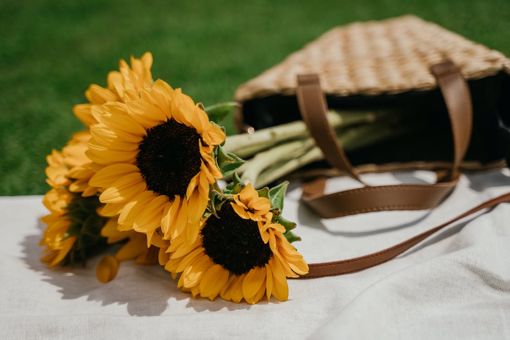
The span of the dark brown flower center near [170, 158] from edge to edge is 2.2 inches.
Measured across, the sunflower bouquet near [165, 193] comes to 8.3 inches.
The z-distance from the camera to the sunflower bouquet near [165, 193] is 19.5 inches.
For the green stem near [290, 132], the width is 0.6 inches.
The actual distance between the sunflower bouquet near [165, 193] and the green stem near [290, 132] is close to 8.9 inches.
